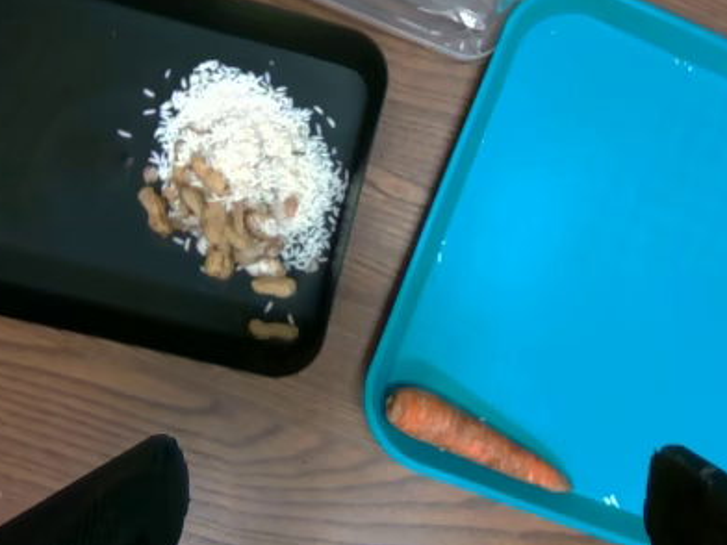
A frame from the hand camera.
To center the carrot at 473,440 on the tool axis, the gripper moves 3.1 cm to the right and 17.2 cm down.
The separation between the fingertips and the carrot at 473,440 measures 25.8 cm.
